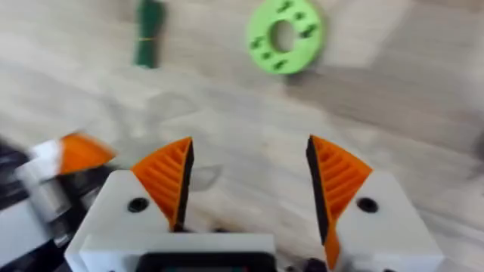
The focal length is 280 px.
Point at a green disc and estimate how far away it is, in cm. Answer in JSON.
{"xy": [295, 11], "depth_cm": 30.5}
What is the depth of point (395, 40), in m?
0.296
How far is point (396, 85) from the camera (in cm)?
31.1
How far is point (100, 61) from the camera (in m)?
0.476
